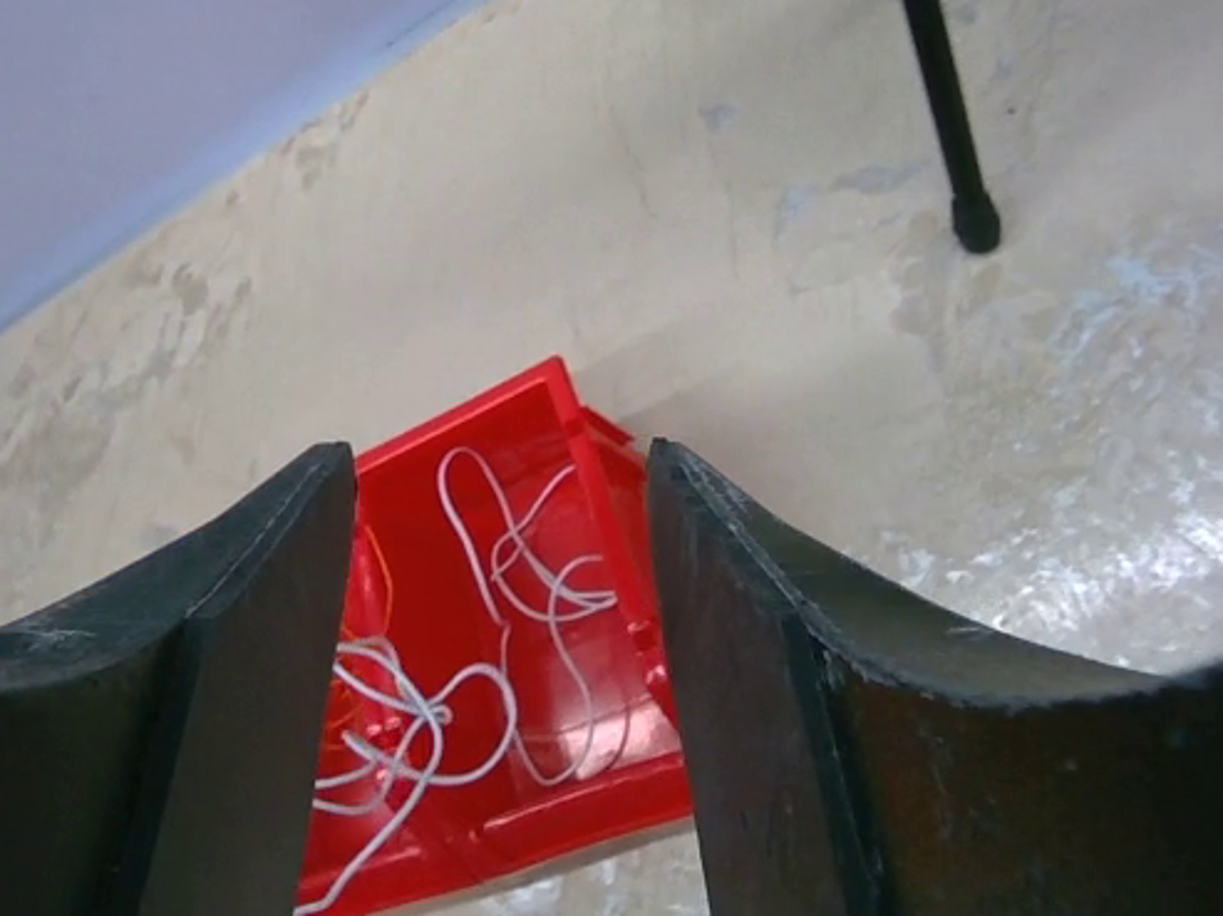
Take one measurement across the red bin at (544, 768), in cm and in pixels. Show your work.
Real size ≈ 18.9 cm
Opposite edges: (430, 421), (496, 880)
Apparent size = sqrt((496 - 430)^2 + (880 - 421)^2) = 464 px
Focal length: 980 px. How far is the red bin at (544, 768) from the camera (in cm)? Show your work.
Depth = focal length * real size / apparent size = 980 * 18.9 / 464 = 39.9 cm
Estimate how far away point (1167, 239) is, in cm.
37.8
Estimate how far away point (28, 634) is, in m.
0.076
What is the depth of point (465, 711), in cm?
42.6
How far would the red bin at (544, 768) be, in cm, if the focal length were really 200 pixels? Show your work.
Depth = focal length * real size / apparent size = 200 * 18.9 / 464 = 8.1 cm
